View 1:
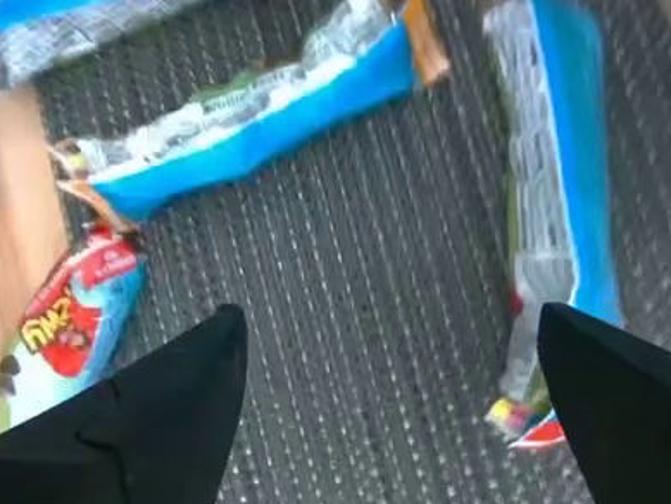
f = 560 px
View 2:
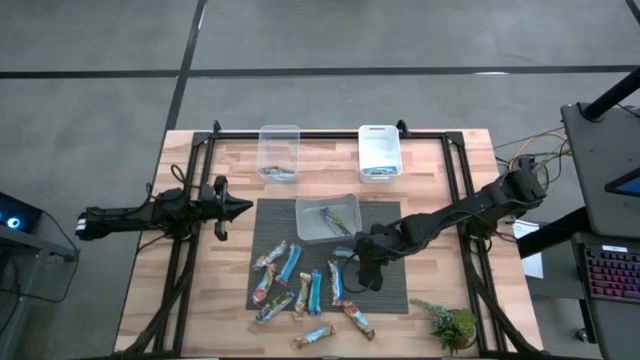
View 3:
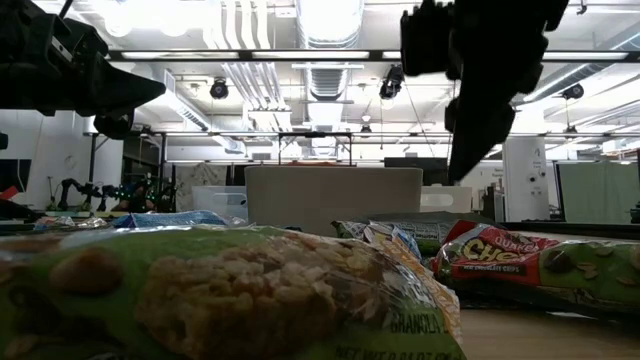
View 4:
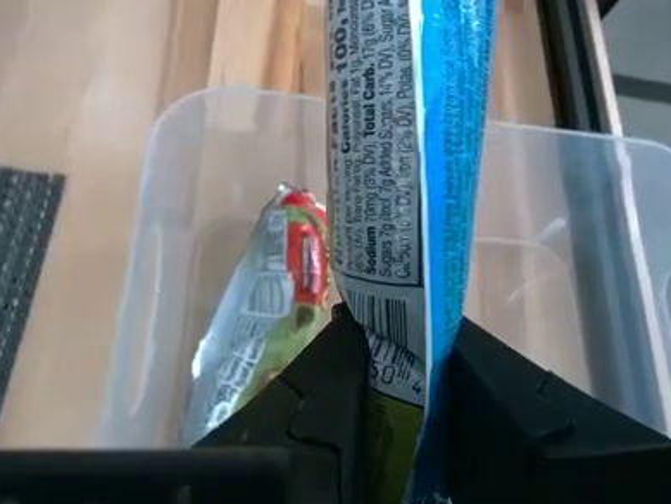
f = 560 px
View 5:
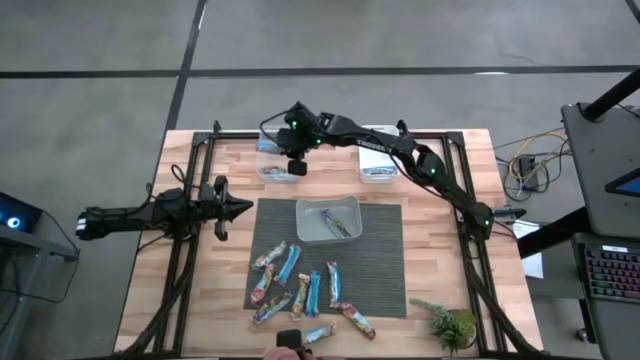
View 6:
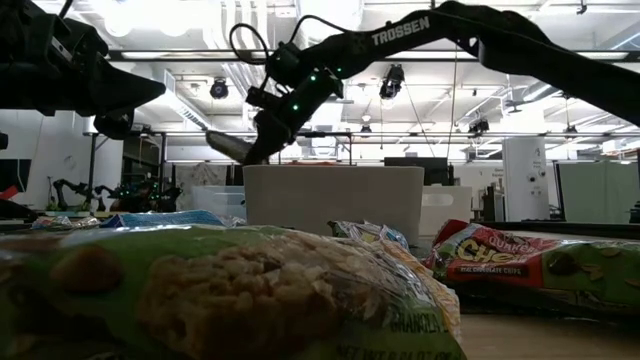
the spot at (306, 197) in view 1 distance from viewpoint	194 mm.
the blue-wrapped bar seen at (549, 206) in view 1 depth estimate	147 mm.
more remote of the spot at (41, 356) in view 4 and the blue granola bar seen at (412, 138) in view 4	The spot at (41, 356) in view 4.
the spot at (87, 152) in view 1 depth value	187 mm.
